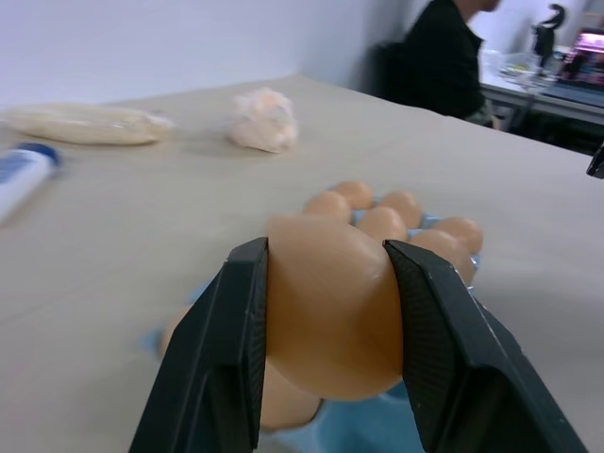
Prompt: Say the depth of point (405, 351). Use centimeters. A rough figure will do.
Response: 8 cm

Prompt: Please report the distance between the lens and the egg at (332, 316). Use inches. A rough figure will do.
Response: 3 in

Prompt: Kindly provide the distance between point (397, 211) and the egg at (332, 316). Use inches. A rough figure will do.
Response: 10 in

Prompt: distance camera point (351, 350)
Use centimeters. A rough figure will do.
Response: 8 cm

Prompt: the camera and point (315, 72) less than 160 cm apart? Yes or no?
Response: Yes

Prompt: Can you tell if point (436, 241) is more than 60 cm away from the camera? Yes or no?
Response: No

